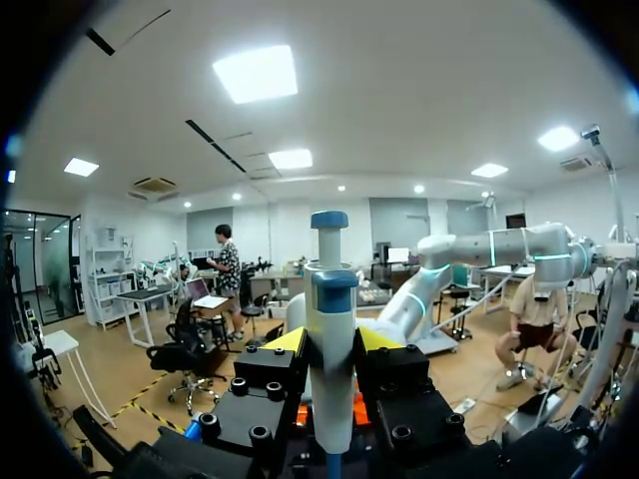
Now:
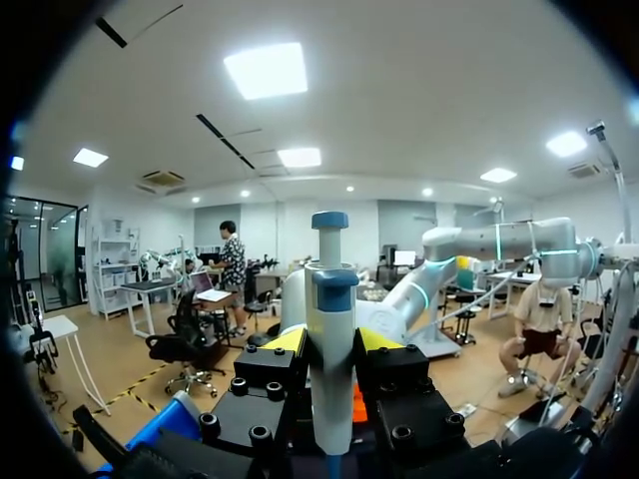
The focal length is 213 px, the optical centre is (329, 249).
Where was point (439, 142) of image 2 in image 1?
[430, 140]
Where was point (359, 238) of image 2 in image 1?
[352, 236]
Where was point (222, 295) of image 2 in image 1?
[219, 301]
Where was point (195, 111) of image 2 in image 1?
[184, 117]
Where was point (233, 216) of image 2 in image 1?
[225, 219]
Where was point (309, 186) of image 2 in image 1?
[300, 187]
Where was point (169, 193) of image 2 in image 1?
[161, 199]
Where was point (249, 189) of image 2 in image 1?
[240, 192]
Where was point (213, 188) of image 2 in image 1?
[204, 192]
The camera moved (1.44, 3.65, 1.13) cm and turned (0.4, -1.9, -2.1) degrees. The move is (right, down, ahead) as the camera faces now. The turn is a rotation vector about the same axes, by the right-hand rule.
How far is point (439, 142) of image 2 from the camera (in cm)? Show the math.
Match in image 1: (430, 140)
Lens distortion: too large to triangulate
Depth by eye ≈ 232.7 cm
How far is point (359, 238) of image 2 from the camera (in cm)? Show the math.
Match in image 1: (352, 236)
Lens distortion: small
Without the rotation = (352, 236) rotated by (-0.4, 1.9, 2.1) degrees = (360, 238)
Shift in x = 360 - 359 = 1 px, too small to triangulate
Depth by eye ≈ 529.9 cm
